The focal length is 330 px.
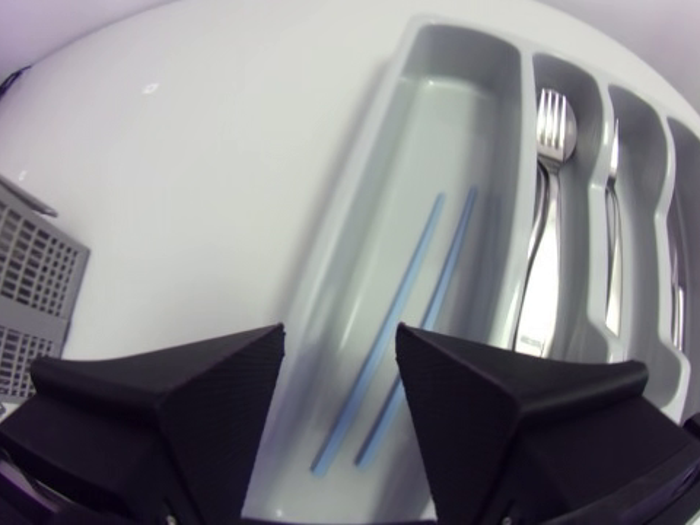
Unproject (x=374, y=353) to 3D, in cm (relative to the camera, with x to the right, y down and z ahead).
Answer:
(1.3, 4.7, 16.8)

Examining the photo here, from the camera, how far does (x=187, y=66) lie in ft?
0.932

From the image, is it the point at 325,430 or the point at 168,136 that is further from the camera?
the point at 168,136

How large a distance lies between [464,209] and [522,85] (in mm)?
89

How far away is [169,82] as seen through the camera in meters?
0.276

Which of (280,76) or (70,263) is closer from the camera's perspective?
(70,263)

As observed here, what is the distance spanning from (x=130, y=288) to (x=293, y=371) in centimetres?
14.8

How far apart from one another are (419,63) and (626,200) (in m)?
0.192

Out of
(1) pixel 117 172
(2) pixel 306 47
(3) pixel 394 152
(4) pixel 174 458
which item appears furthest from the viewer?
(2) pixel 306 47

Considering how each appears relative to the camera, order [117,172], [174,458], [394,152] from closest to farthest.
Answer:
[174,458] → [394,152] → [117,172]

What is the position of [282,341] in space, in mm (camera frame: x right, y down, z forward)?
(-25, 30, 121)

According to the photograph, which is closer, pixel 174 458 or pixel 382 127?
pixel 174 458

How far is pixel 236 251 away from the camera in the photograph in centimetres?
19.9

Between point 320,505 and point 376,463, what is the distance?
0.131 ft

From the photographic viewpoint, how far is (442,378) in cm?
8.5

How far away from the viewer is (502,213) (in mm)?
157

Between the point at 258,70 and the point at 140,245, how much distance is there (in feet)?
0.622

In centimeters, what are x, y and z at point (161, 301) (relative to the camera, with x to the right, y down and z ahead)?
(-12.3, 2.7, 19.1)

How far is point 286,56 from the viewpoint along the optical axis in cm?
26.9

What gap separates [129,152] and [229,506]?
0.973ft

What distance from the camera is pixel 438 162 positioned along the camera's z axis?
0.685ft

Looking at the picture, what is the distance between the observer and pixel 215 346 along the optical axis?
8.4 cm

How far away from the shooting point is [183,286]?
193 millimetres
